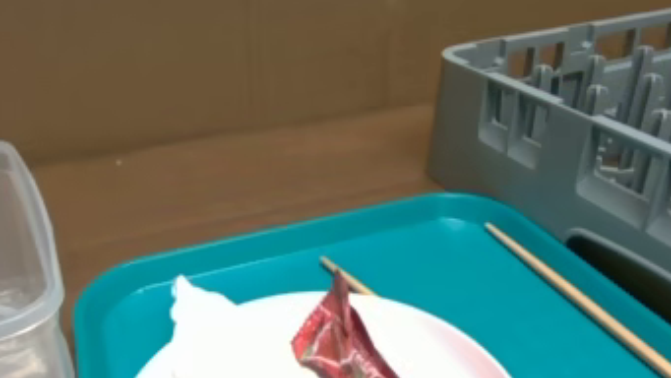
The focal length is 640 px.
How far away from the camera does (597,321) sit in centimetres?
37.1

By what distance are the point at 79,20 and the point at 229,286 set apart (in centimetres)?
28.4

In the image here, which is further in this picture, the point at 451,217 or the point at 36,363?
the point at 451,217

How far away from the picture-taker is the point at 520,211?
1.475 ft

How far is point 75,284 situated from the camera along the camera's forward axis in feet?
1.329

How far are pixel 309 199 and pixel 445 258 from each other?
5.00 inches

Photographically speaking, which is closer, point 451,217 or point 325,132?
point 451,217

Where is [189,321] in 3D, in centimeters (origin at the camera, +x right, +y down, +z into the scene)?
(-7.0, 6.4, 30.2)

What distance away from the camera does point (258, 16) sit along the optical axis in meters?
0.584

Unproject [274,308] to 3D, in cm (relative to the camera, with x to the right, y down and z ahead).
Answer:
(-3.4, 6.5, 34.6)

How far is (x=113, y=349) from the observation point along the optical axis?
345mm

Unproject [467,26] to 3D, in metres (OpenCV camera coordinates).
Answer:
(0.133, -0.165, 0.669)

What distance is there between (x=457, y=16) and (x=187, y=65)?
275mm

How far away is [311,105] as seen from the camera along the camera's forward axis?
642 mm

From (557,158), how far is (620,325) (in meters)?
0.110

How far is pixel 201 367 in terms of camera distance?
0.285m

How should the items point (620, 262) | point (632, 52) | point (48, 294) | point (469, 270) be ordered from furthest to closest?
point (632, 52), point (469, 270), point (620, 262), point (48, 294)

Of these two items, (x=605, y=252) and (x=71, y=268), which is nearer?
(x=605, y=252)

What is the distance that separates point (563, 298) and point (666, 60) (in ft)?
1.033

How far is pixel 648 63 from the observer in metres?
0.584

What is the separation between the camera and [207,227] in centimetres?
46.7

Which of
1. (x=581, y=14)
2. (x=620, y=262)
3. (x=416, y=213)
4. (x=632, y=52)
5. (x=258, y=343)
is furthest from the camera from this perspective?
(x=581, y=14)

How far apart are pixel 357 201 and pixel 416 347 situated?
18.4 cm
